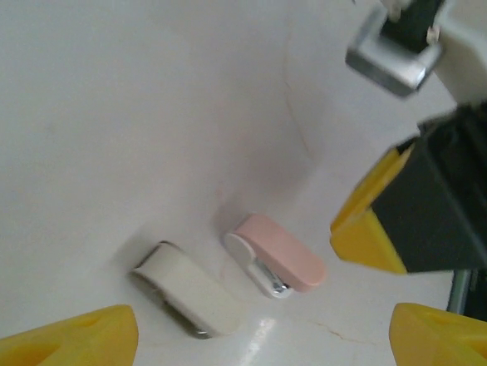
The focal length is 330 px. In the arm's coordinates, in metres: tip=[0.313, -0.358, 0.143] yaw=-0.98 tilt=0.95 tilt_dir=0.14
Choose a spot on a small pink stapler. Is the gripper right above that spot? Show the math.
Small pink stapler: pixel (277, 261)
Spot straight below the gripper: (155, 324)
Gap right in the image ≈ 0.062 m
Gap up in the image ≈ 0.037 m
Image right, in the arm's axes = (cos(yaw), sin(yaw)) = (cos(-0.98), sin(-0.98)) = (0.557, -0.830)
Image up, in the arm's axes = (-sin(yaw), cos(yaw)) = (0.830, 0.557)
Move = gap right × image right + gap up × image up = 0.062 × (0.557, -0.830) + 0.037 × (0.830, 0.557) = (0.065, -0.031) m
New position = tip + move = (0.313, -0.358) + (0.065, -0.031) = (0.378, -0.389) m
Distance to move = √(0.065² + (-0.031)²) = 0.072 m
Lined up (within 0.02 m)? 0.072 ≥ 0.02, so no
